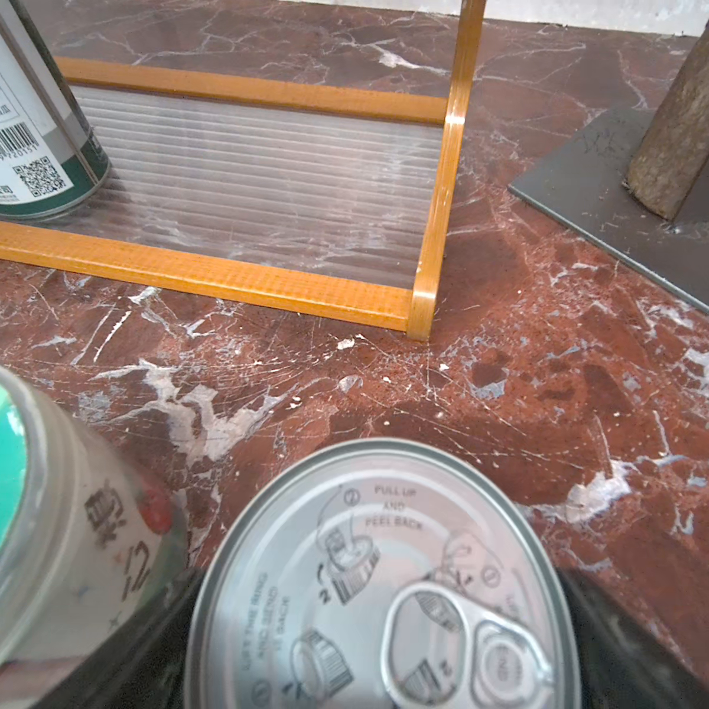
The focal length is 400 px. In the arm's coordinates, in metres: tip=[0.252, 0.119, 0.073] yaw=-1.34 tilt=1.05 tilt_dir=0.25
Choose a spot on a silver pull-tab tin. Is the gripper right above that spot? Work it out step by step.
Silver pull-tab tin: at (376, 583)
Where the gripper would land: (381, 584)
Offset right in the picture ≈ 0.000 m
Offset up in the picture ≈ -0.001 m
Picture right, in the arm's axes = (cos(yaw), sin(yaw)) = (cos(-1.34), sin(-1.34)) = (0.229, -0.973)
Picture up, in the arm's axes = (-sin(yaw), cos(yaw)) = (0.973, 0.229)
Move = offset right · picture right + offset up · picture up = 0.000 · (0.229, -0.973) + (-0.001) · (0.973, 0.229) = (-0.001, 0.000) m
Target = tip + move = (0.252, 0.119) + (-0.001, 0.000) = (0.251, 0.119) m
Distance to move = √((-0.001)² + 0.000²) = 0.001 m
Lined up (within 0.02 m)? 0.001 < 0.02, so yes
